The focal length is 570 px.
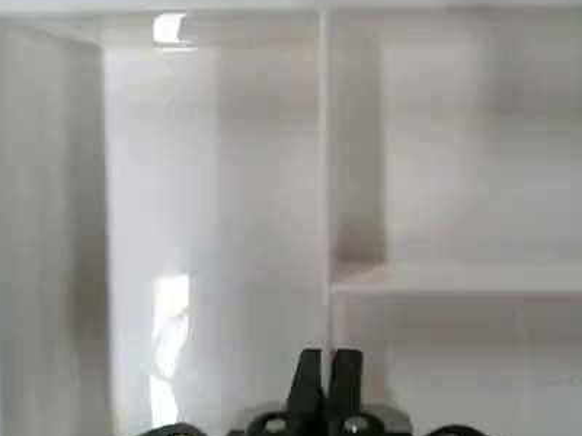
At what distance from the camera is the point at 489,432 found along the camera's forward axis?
0.557 ft

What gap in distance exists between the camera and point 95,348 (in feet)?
0.60

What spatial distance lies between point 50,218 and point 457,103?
123 mm

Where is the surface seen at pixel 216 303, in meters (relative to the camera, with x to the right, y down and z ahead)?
(-0.022, 0.026, 0.179)

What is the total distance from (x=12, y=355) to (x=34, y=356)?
1.0 centimetres

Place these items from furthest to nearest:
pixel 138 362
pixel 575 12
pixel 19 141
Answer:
pixel 138 362 → pixel 19 141 → pixel 575 12

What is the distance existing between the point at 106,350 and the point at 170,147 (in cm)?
6.6

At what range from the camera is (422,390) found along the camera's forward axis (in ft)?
0.57

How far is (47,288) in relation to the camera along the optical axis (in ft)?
0.56

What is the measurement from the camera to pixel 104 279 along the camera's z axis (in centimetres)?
18.2

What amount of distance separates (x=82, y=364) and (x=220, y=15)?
11.3cm

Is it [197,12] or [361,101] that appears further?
[361,101]

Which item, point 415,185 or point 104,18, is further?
point 415,185

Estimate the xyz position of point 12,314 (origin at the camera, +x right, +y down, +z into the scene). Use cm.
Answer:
(-7.0, 2.4, 15.4)

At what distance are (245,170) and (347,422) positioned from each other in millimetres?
87

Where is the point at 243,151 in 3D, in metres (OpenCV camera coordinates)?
(-0.014, -0.020, 0.174)

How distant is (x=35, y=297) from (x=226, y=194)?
5.9 centimetres

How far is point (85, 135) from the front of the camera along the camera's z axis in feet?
0.58

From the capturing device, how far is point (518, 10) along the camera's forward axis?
133 mm

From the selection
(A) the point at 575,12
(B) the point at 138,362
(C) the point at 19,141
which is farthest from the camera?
(B) the point at 138,362

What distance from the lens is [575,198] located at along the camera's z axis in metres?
0.16

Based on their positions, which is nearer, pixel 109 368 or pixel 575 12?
pixel 575 12

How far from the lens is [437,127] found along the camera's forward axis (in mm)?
164
